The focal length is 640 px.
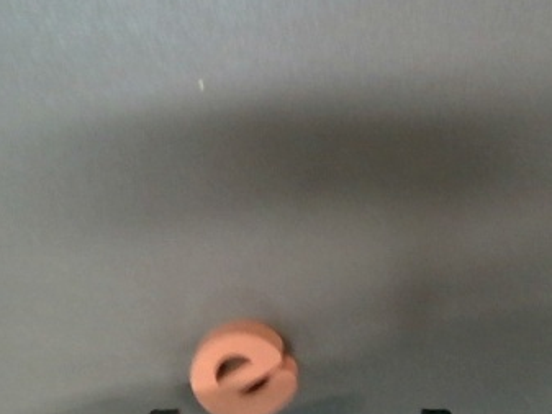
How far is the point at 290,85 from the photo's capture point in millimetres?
151

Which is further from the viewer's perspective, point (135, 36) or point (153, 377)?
point (153, 377)

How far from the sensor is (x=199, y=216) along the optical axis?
0.16m

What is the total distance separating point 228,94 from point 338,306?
0.06 metres

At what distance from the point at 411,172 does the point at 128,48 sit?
0.07 m

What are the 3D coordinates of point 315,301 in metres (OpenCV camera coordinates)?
(0.010, 0.025, 0.164)

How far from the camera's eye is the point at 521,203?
6.18 inches

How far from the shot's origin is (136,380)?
17.1 cm

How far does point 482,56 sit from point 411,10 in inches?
0.80

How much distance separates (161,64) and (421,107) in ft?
0.21

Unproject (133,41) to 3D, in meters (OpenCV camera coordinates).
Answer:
(-0.033, -0.038, 0.150)

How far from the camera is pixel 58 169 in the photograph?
0.518 feet

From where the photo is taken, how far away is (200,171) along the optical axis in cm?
15.7

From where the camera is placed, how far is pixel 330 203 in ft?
0.52

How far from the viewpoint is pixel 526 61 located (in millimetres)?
148

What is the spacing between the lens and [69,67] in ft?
0.50

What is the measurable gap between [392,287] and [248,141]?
5.3cm

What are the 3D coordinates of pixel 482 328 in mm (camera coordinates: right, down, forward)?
(55, 32, 165)

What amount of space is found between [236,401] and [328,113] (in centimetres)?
7.8

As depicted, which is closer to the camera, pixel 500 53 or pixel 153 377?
pixel 500 53
